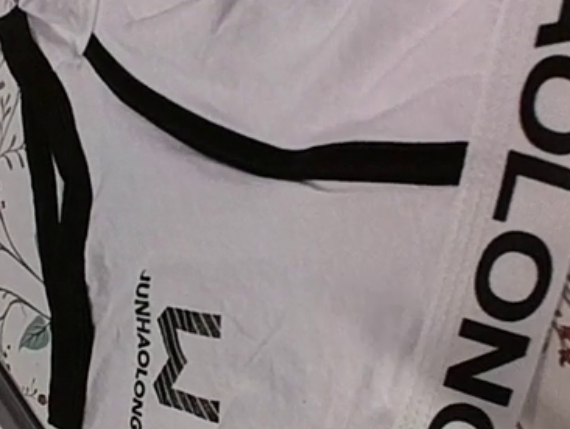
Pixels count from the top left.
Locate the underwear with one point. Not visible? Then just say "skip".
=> x=309, y=289
